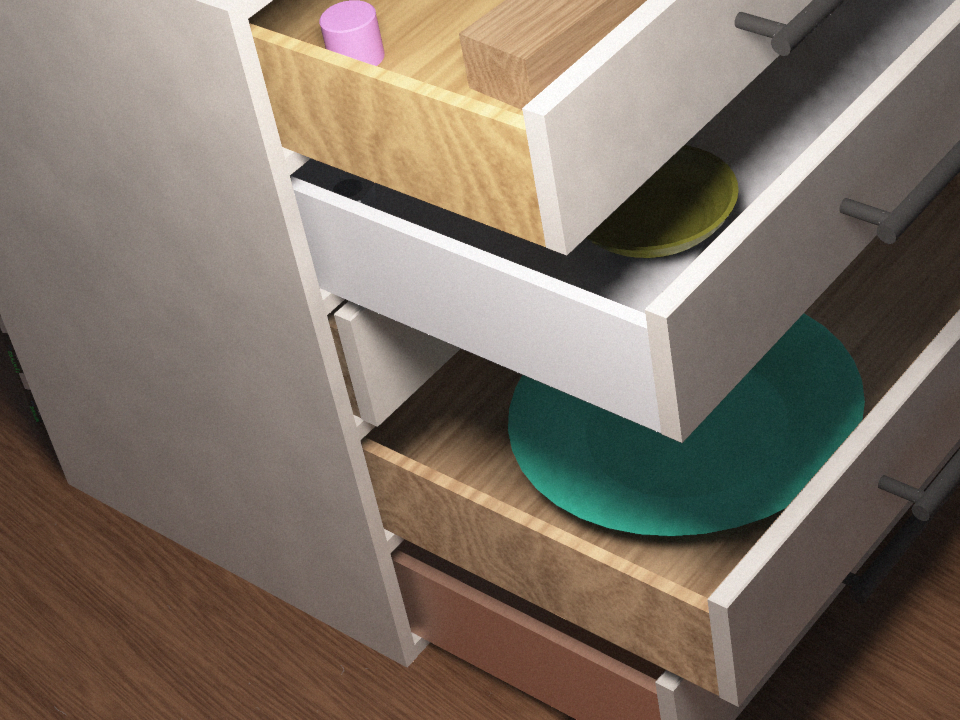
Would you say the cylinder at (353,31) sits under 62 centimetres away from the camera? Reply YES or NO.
NO

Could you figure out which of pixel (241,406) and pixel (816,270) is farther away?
pixel (241,406)

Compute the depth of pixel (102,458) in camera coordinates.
around 141.4 centimetres

